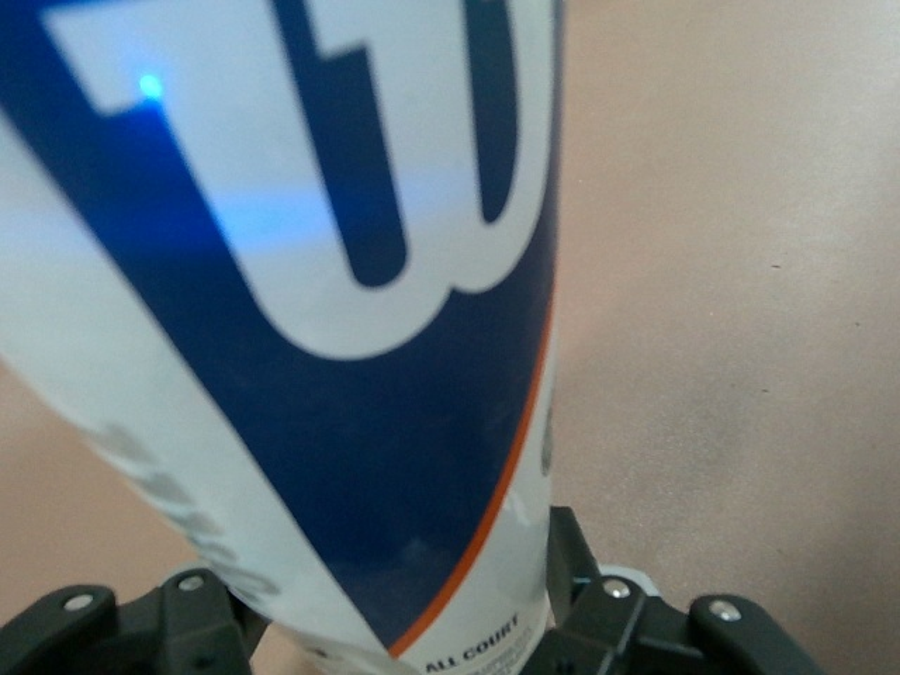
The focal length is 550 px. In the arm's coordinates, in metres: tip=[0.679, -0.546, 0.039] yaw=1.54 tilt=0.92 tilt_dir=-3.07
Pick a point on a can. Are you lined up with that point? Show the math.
Can: pixel (279, 207)
Where the gripper would land, going straight down: (440, 598)
Error right in the picture ≈ 0.015 m (measured parallel to the ground, though from here the point appears left of the landing spot)
Error up in the picture ≈ -0.039 m (measured parallel to the ground, though from here the point appears above the landing spot)
Picture right, in the arm's axes = (cos(yaw), sin(yaw)) = (cos(1.54), sin(1.54)) = (0.031, 1.000)
Picture up, in the arm's axes = (-sin(yaw), cos(yaw)) = (-1.000, 0.031)
Move = error right × picture right + error up × picture up = 0.015 × (0.031, 1.000) + (-0.039) × (-1.000, 0.031) = (0.039, 0.014) m
Target = tip + move = (0.679, -0.546) + (0.039, 0.014) = (0.718, -0.532) m
Distance to move = √(0.039² + 0.014²) = 0.041 m
Lined up (within 0.02 m)? 0.041 ≥ 0.02, so no
